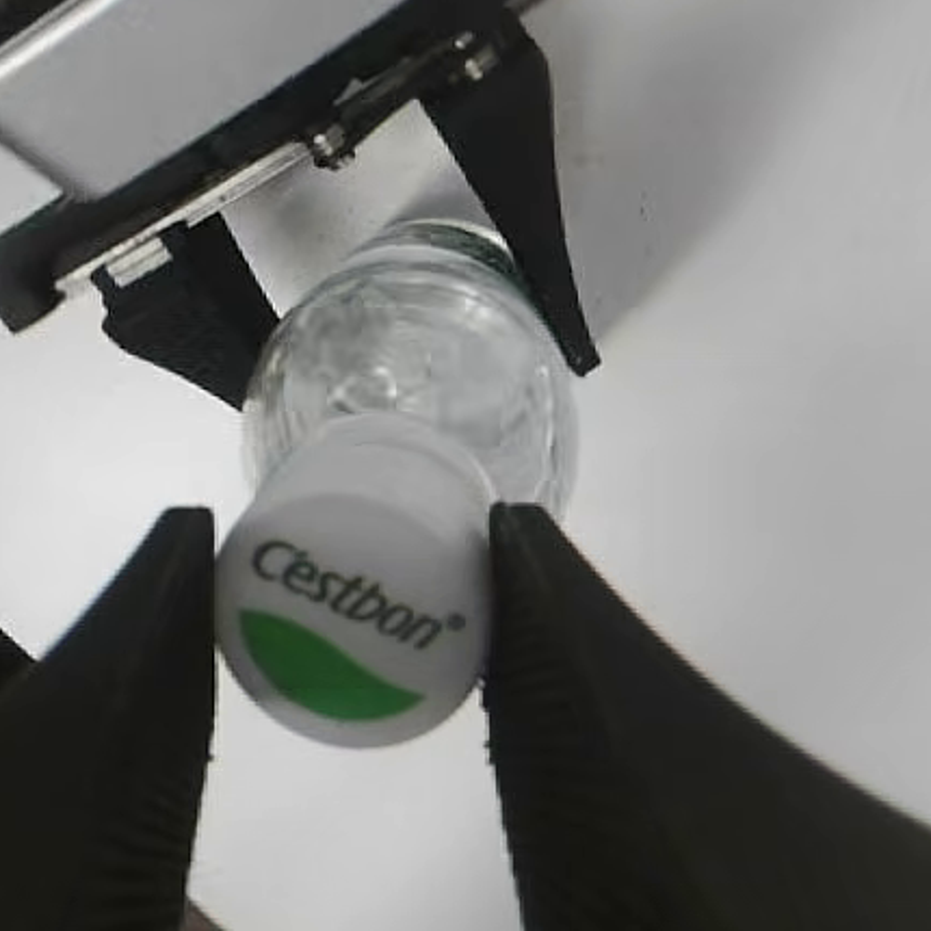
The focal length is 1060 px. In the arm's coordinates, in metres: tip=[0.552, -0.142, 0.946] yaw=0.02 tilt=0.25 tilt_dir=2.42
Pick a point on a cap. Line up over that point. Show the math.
Cap: at (351, 613)
Going straight down, the gripper lands at: (356, 593)
Offset right in the image ≈ 0.002 m
Offset up in the image ≈ 0.006 m
Image right, in the arm's axes = (cos(yaw), sin(yaw)) = (cos(0.02), sin(0.02)) = (1.000, 0.020)
Image up, in the arm's axes = (-sin(yaw), cos(yaw)) = (-0.020, 1.000)
Move = offset right × image right + offset up × image up = 0.002 × (1.000, 0.020) + 0.006 × (-0.020, 1.000) = (0.002, 0.006) m
New position = tip + move = (0.552, -0.142) + (0.002, 0.006) = (0.554, -0.136) m
Distance to move = √(0.002² + 0.006²) = 0.006 m
Lined up to begin with (within 0.02 m)? 0.006 < 0.02, so yes
